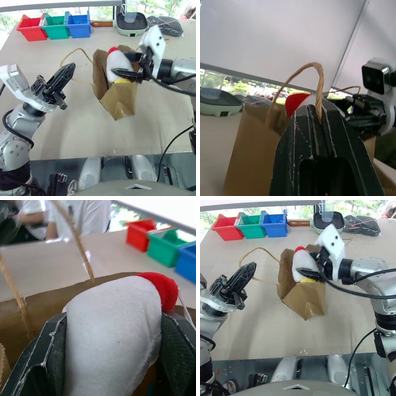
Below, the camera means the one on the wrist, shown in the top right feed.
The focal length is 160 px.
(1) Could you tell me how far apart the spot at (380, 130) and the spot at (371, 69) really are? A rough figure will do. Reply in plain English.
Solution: The 3D distance between the spot at (380, 130) and the spot at (371, 69) comes to 9 centimetres.
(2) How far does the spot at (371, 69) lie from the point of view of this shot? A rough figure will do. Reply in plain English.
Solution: In camera coordinates, the spot at (371, 69) has a depth of 23 centimetres.
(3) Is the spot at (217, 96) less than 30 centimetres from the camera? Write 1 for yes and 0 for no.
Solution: 0
